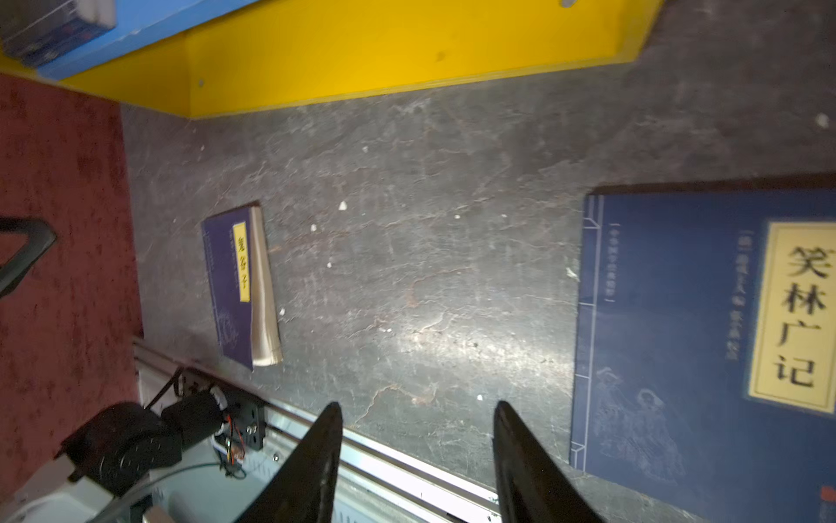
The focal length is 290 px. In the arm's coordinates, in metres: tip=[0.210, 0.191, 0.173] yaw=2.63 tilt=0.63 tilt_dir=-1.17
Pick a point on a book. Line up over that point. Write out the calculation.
Book: pixel (703, 420)
Spot straight below the gripper: (511, 303)
Offset right in the image ~ 0.117 m
Offset up in the image ~ -0.053 m
Image right, in the arm's axes = (cos(yaw), sin(yaw)) = (cos(2.63), sin(2.63)) = (-0.872, 0.490)
Image up, in the arm's axes = (-sin(yaw), cos(yaw)) = (-0.490, -0.872)
Move = offset right * image right + offset up * image up = 0.117 * (-0.872, 0.490) + (-0.053) * (-0.490, -0.872) = (-0.076, 0.104) m
New position = tip + move = (0.210, 0.191) + (-0.076, 0.104) = (0.134, 0.295) m
Length of the move = sqrt((-0.076)**2 + 0.104**2) = 0.129 m
Lined up already (within 0.02 m)? 0.129 >= 0.02, so no
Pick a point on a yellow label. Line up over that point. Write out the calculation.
Yellow label: pixel (239, 229)
Spot straight below the gripper: (511, 303)
Offset right in the image ~ -0.325 m
Offset up in the image ~ 0.052 m
Image right, in the arm's axes = (cos(yaw), sin(yaw)) = (cos(2.63), sin(2.63)) = (-0.872, 0.490)
Image up, in the arm's axes = (-sin(yaw), cos(yaw)) = (-0.490, -0.872)
Move = offset right * image right + offset up * image up = -0.325 * (-0.872, 0.490) + 0.052 * (-0.490, -0.872) = (0.258, -0.205) m
New position = tip + move = (0.210, 0.191) + (0.258, -0.205) = (0.468, -0.014) m
Length of the move = sqrt(0.258**2 + (-0.205)**2) = 0.330 m
Lined up already (within 0.02 m)? 0.330 >= 0.02, so no
